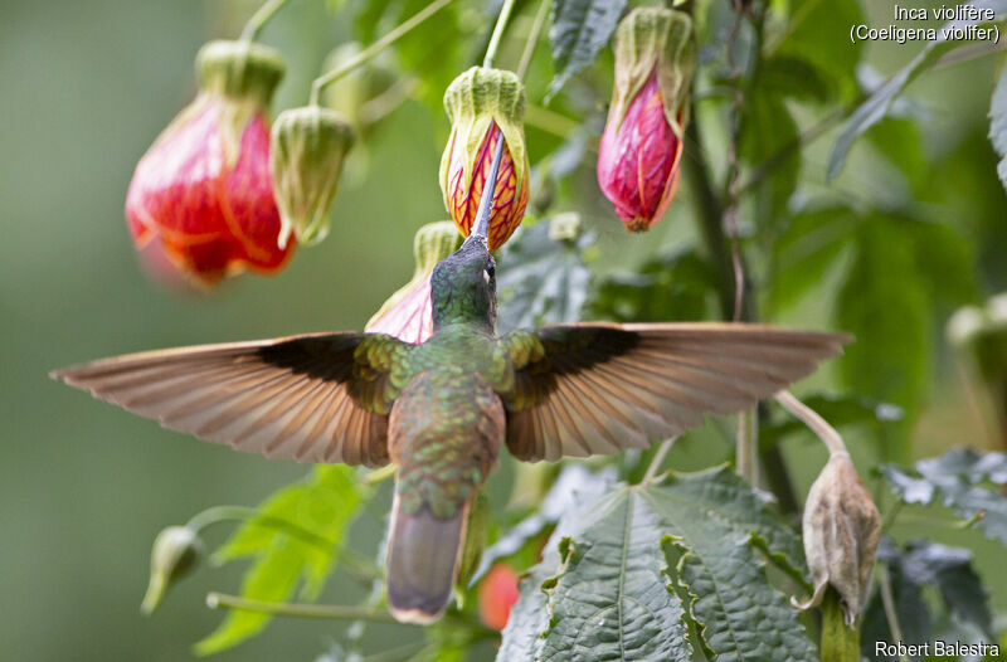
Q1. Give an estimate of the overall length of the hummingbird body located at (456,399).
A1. 7.0 inches.

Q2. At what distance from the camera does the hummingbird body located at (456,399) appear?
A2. 15.5 inches.

